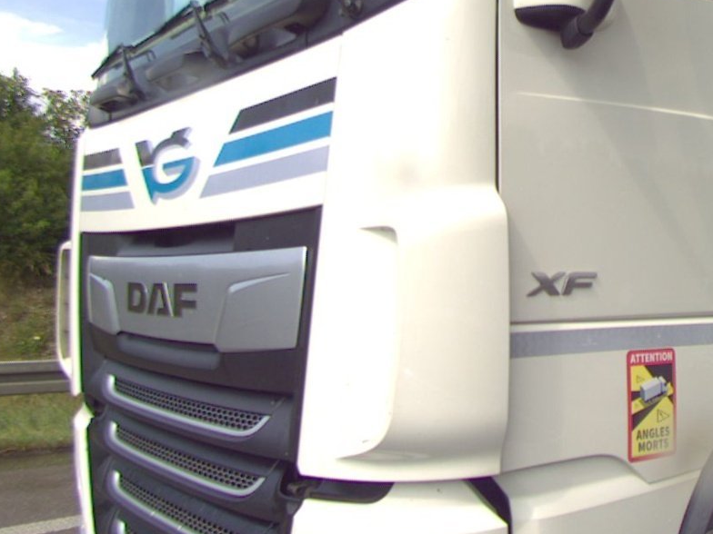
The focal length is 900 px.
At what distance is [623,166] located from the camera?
5.65ft

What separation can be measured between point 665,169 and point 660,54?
0.24m

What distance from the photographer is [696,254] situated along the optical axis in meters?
2.03

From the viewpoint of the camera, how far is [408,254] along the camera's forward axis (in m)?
1.91

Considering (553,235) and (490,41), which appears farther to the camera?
(490,41)

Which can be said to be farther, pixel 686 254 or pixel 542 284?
pixel 686 254

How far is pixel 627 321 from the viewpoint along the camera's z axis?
6.78ft

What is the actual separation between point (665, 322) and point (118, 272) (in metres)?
2.09

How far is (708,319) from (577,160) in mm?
702

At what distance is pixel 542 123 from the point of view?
1714mm

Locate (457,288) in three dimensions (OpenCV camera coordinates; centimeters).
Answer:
(21, 4, 180)

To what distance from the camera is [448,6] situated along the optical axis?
76.1 inches

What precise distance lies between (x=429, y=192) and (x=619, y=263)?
16.3 inches

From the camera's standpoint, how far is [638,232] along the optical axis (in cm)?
177

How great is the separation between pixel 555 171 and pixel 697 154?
20.0 inches

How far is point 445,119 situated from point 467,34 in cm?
19

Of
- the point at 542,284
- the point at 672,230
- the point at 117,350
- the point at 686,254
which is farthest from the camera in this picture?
the point at 117,350

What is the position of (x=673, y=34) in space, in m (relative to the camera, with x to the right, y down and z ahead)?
(0.77, -0.54, 2.10)

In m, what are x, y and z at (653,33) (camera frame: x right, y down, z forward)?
(0.62, -0.47, 1.83)

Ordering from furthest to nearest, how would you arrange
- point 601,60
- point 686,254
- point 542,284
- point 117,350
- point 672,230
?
point 117,350
point 686,254
point 672,230
point 601,60
point 542,284

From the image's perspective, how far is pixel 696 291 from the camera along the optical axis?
83.8 inches

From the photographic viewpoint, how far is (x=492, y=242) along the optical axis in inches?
78.7
